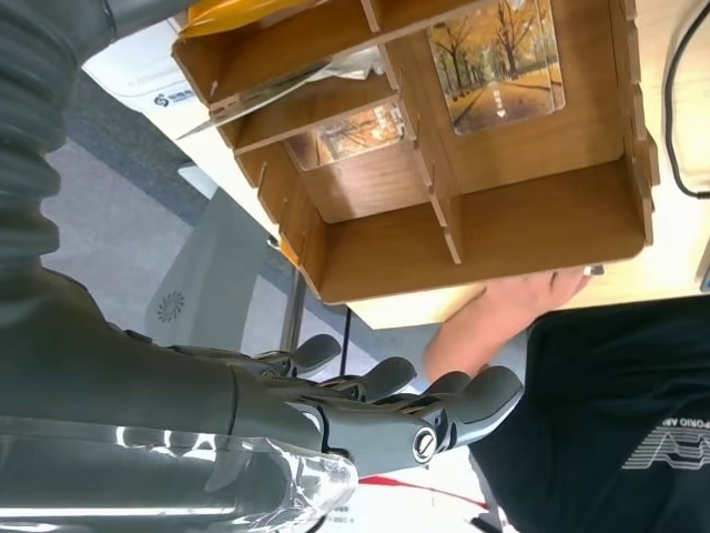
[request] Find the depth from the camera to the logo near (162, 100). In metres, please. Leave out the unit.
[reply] 0.326
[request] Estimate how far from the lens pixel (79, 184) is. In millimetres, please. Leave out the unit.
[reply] 1867
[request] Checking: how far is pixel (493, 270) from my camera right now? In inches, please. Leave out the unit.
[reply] 10.4
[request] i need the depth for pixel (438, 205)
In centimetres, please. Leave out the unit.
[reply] 25.3
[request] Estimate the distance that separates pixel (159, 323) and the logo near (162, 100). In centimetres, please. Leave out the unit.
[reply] 117.4
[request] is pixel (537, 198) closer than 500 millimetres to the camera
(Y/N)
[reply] Y.
